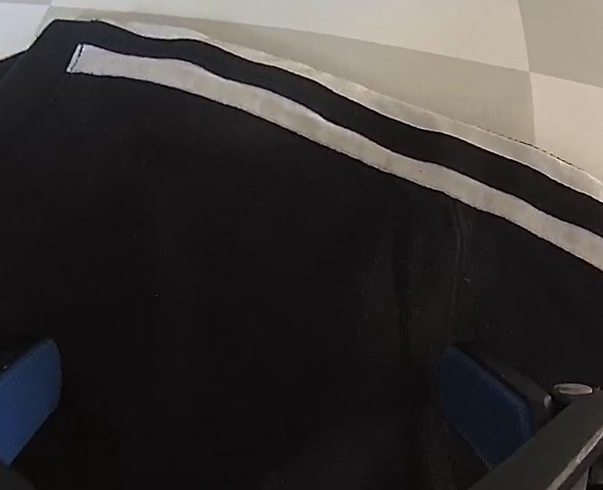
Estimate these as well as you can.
### As seen in the photo, which lies farther from the camera: the surface at 110,16 or the shirt @ 243,252?
From the camera's viewpoint, the farther of the surface at 110,16 and the shirt @ 243,252 is the surface at 110,16.

### Compute the norm of the vector from the surface at 417,241 to the folded striped sleeve @ 421,154. Roughly is fine.
A string stretched from the surface at 417,241 to the folded striped sleeve @ 421,154 would measure 1 in.

### What distance separates the surface at 304,297 from the camera? Roughly is fine.
Seen from the camera, the surface at 304,297 lies at a depth of 7 in.

### Which one's further back, the surface at 534,103 or the surface at 417,241?
Given the surface at 534,103 and the surface at 417,241, the farther one from the lens is the surface at 534,103.

